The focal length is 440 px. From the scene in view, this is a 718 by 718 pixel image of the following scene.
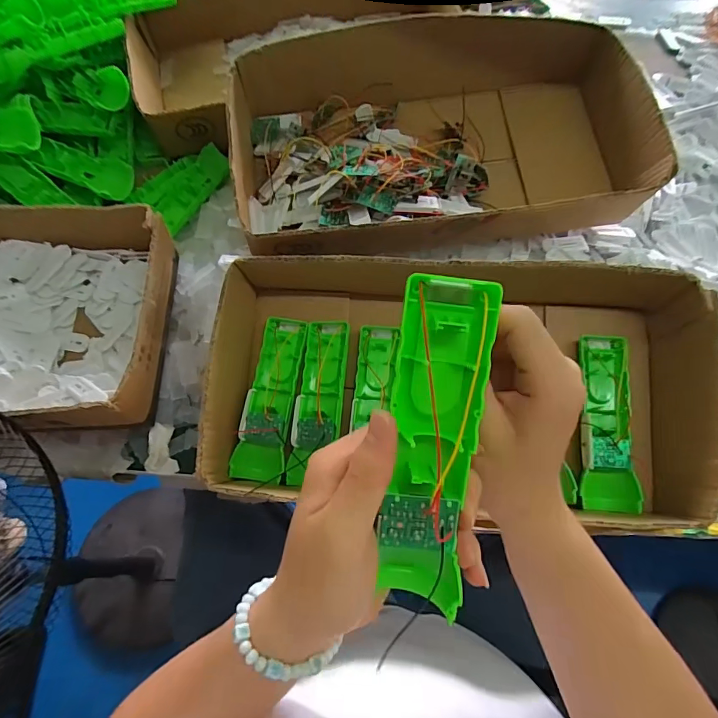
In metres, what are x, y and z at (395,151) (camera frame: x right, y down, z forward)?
(0.040, -0.226, 0.489)

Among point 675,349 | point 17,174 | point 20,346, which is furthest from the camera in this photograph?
point 17,174

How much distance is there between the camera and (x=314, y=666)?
229 mm

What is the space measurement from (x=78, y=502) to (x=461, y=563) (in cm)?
116.8

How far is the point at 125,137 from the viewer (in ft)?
1.89

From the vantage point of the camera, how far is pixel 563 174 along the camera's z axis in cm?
50.2

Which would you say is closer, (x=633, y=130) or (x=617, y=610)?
(x=617, y=610)

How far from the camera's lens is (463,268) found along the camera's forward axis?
39.4cm

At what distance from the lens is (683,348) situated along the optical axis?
0.39 metres

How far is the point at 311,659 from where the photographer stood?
0.756 feet

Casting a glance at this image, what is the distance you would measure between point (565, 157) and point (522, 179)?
56 millimetres

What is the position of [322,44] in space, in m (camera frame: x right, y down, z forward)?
(-0.040, -0.339, 0.489)

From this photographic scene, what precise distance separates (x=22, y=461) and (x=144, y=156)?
408mm

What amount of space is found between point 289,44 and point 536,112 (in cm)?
29.2

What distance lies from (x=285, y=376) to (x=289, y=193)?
0.685 ft

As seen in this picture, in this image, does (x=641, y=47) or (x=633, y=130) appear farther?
(x=641, y=47)

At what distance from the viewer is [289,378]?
436 mm

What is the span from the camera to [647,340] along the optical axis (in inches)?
16.89

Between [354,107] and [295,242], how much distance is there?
0.706 feet

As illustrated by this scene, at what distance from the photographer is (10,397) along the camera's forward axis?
414mm

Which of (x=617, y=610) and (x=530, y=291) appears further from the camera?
(x=530, y=291)

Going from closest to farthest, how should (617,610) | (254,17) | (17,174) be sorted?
(617,610)
(17,174)
(254,17)

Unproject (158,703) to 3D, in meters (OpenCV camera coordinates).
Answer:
(-0.126, 0.217, 0.270)
